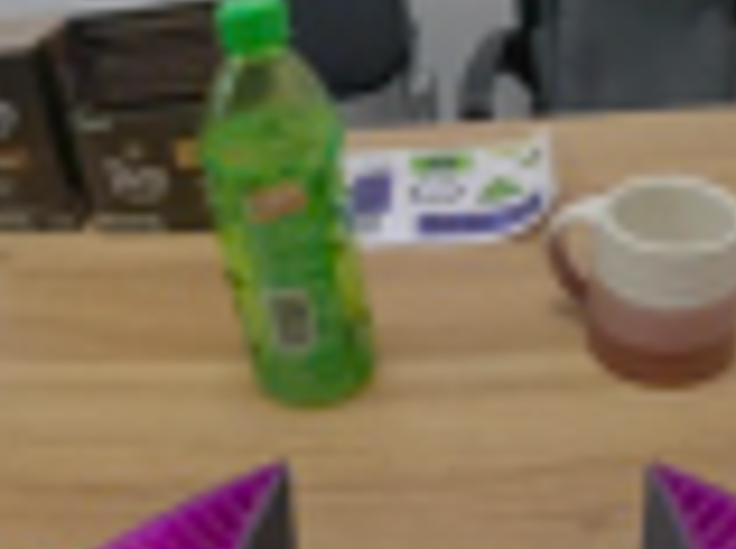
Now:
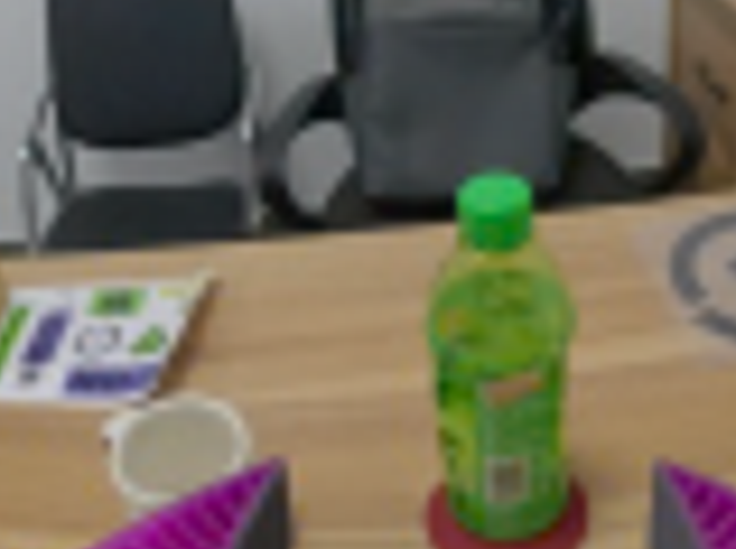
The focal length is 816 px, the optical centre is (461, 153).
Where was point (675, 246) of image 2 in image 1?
out of view
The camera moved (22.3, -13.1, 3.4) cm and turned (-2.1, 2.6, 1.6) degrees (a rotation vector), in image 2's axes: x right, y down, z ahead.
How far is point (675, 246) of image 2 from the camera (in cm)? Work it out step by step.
In image 1: out of view, so can't triangulate
Depth by eye ≈ 61.1 cm
